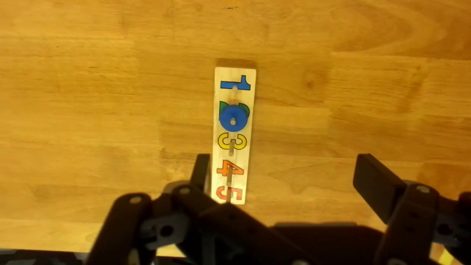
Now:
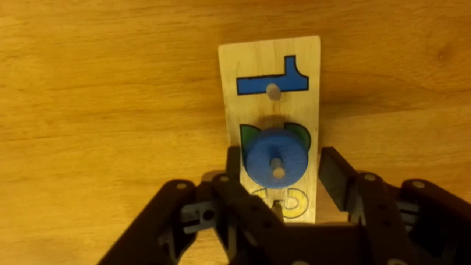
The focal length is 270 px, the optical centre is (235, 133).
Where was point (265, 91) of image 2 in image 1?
[232, 88]
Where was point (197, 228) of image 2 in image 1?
on the gripper
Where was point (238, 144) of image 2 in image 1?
[218, 109]
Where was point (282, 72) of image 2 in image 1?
[240, 81]
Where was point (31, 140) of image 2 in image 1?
[122, 94]
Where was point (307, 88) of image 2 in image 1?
[249, 89]
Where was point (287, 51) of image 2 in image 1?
[242, 73]
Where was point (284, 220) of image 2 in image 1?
[236, 150]
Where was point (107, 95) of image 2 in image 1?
[163, 79]
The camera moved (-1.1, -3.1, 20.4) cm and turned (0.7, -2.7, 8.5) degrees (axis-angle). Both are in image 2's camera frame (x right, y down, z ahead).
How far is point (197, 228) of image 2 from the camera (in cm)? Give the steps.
Same point in image 1: it moves with the camera, so can't triangulate
Estimated depth: about 11.6 cm
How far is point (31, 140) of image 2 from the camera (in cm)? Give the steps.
Same point in image 1: (122, 94)
Lens distortion: small
With the camera's turn undone = (122, 94) rotated by (-0.7, 2.7, -8.5) degrees = (133, 114)
Parallax in x = 133 - 31 = 102 px
Pixels from centre = 133 - 235 = -102 px
Depth = (focal length * move right - pixels from centre * move ahead) / parallax = (270 * (-1.1) - (-102) * 20.4) / 102 = (-297 - (-2080.8)) / 102 = 1783.8 / 102 = 17.5 cm
